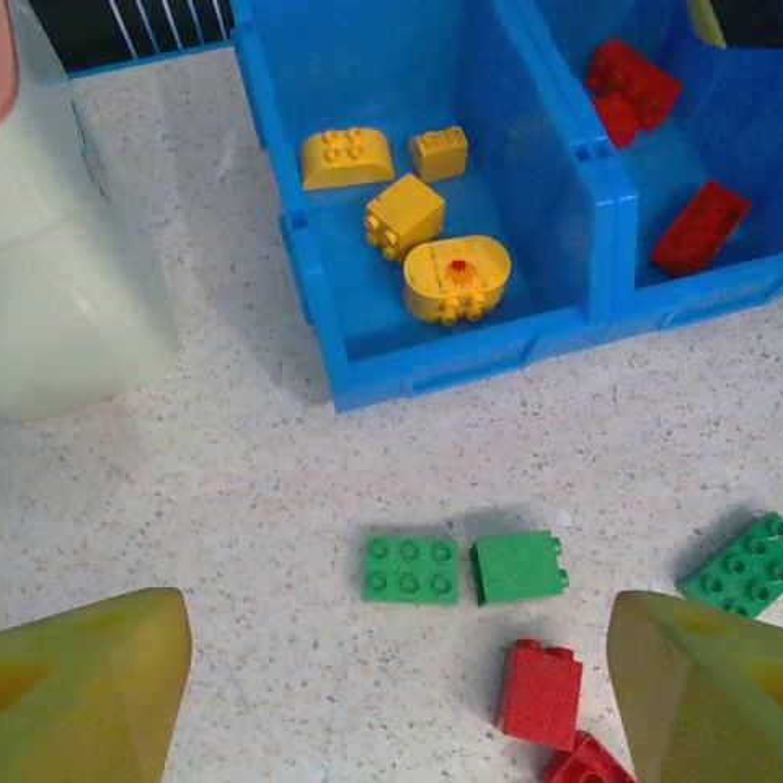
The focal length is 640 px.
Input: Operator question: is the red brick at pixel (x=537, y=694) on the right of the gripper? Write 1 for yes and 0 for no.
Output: 1
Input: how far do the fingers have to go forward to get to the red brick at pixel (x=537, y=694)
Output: 12.9 cm
